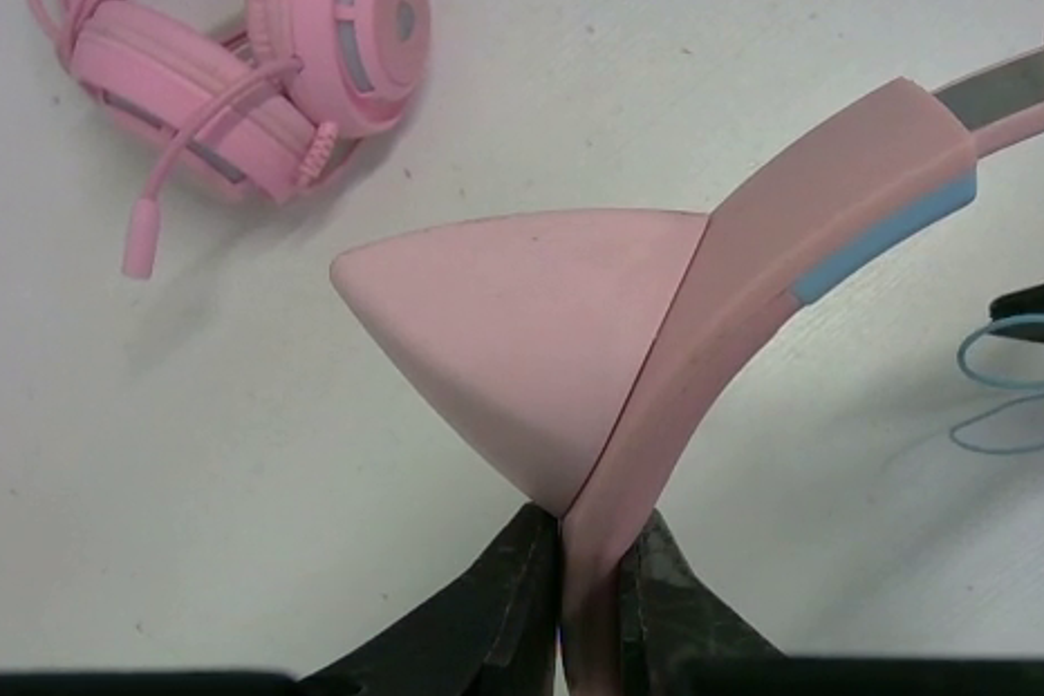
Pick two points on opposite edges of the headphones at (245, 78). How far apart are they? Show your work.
True size ≈ 13.6 cm
Endpoints: (75, 78), (420, 78)
Size in the image = 420 - 75 = 345 px
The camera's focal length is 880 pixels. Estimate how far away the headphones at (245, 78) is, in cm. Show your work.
Distance from the camera = focal length · true size / size in the image = 880 · 13.6 / 345 = 34.7 cm
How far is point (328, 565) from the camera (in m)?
0.43
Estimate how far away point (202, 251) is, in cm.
43.3
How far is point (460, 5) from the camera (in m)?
0.43
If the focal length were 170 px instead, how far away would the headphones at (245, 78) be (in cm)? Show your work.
Distance from the camera = focal length · true size / size in the image = 170 · 13.6 / 345 = 6.7 cm
